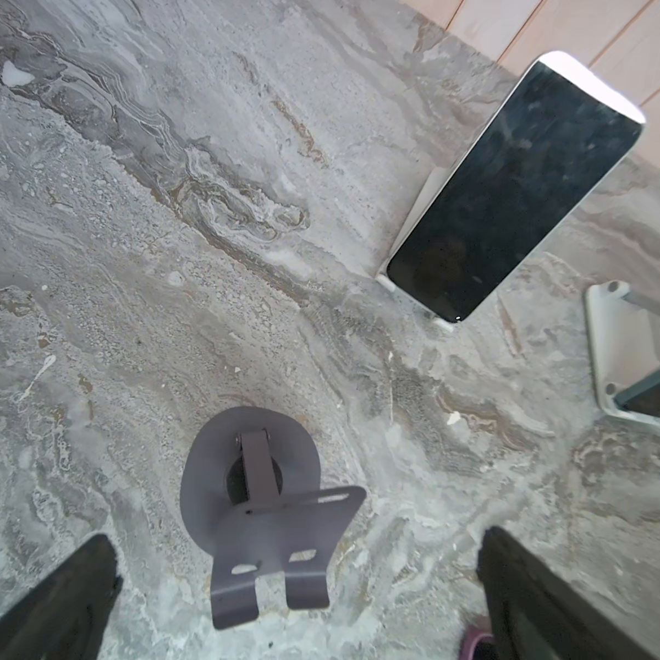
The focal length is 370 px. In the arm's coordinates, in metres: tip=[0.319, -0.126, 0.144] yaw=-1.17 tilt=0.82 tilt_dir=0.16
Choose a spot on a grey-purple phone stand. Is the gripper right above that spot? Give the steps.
Grey-purple phone stand: pixel (260, 518)
Where the gripper would land: (260, 529)
Gap right in the image ≈ -0.001 m
Gap up in the image ≈ 0.004 m
Image right, in the arm's axes = (cos(yaw), sin(yaw)) = (cos(-1.17), sin(-1.17)) = (0.390, -0.921)
Image up, in the arm's axes = (-sin(yaw), cos(yaw)) = (0.921, 0.390)
Move = gap right × image right + gap up × image up = -0.001 × (0.390, -0.921) + 0.004 × (0.921, 0.390) = (0.003, 0.002) m
Target = tip + move = (0.319, -0.126) + (0.003, 0.002) = (0.322, -0.124) m
Distance to move = √(0.003² + 0.002²) = 0.004 m
Lined up (within 0.02 m)? 0.004 < 0.02, so yes
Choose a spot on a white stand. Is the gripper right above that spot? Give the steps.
White stand: pixel (623, 356)
Where the gripper would land: (260, 529)
Gap right in the image ≈ 0.323 m
Gap up in the image ≈ 0.106 m
Image right, in the arm's axes = (cos(yaw), sin(yaw)) = (cos(-1.17), sin(-1.17)) = (0.390, -0.921)
Image up, in the arm's axes = (-sin(yaw), cos(yaw)) = (0.921, 0.390)
Move = gap right × image right + gap up × image up = 0.323 × (0.390, -0.921) + 0.106 × (0.921, 0.390) = (0.224, -0.256) m
Target = tip + move = (0.319, -0.126) + (0.224, -0.256) = (0.543, -0.382) m
Distance to move = √(0.224² + (-0.256)²) = 0.340 m
Lined up (within 0.02 m)? 0.340 ≥ 0.02, so no
